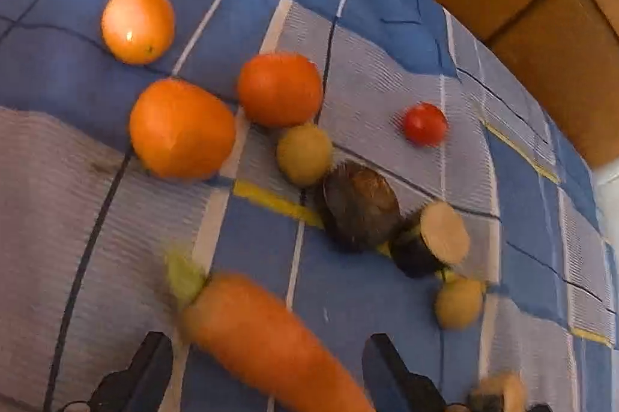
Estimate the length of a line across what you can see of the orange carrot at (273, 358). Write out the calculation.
True size ≈ 2.7 cm
Opposite edges: (251, 386), (302, 323)
Apparent size = √((302 − 251)² + (386 − 323)²) = 81 px
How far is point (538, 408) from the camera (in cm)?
15.1
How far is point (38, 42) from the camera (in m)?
0.134
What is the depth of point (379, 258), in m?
0.175
